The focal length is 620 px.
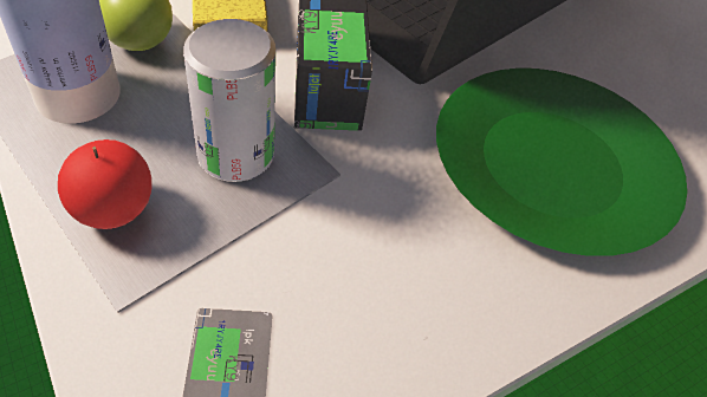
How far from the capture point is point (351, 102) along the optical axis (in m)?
0.54

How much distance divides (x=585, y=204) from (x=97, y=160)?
0.39 meters

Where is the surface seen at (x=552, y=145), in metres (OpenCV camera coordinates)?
(0.180, -0.049, 0.577)

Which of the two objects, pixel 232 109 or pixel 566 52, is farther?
pixel 566 52

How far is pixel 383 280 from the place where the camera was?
478mm

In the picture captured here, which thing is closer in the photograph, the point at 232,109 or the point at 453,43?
the point at 232,109

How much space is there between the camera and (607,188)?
553mm

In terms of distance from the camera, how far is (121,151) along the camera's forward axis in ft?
1.46

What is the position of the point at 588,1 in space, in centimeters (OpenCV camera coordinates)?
(27.2, -23.0, 73.1)

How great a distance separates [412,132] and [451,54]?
9.3 cm

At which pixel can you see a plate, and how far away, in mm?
[562, 162], 566 mm

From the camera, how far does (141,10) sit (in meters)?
0.55

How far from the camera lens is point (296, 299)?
460mm

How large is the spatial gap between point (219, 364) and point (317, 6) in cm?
32.0

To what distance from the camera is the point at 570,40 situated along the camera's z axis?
68.2cm

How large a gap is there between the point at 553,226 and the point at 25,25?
44.0 cm

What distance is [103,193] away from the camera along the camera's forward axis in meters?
0.43

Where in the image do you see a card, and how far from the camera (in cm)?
(227, 373), 42.0 cm

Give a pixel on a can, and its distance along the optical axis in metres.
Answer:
[232, 97], 0.433 metres
